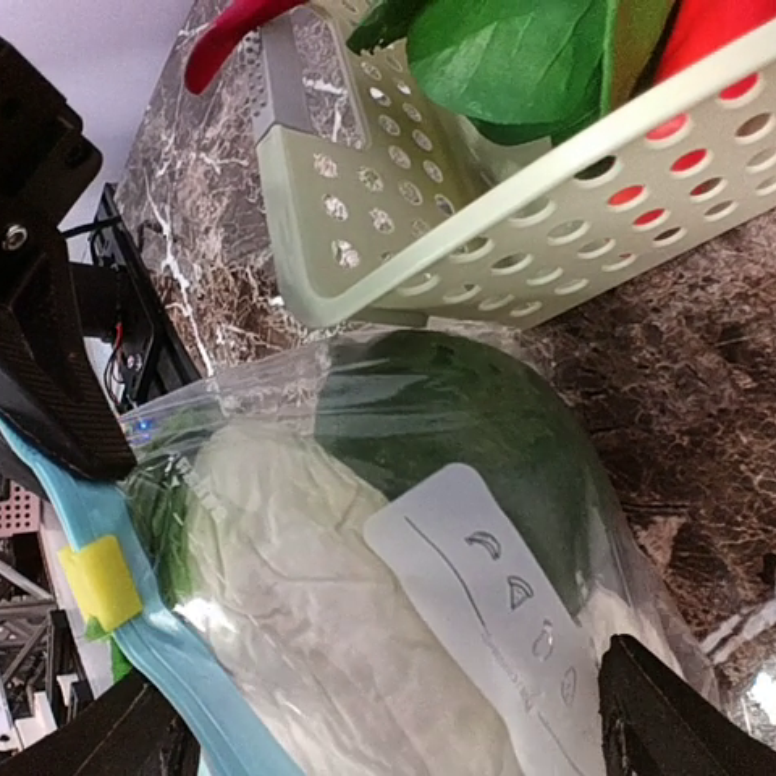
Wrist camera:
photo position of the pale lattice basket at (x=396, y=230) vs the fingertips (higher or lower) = higher
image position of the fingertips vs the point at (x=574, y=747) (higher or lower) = higher
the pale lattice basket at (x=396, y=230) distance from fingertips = 11.0 centimeters
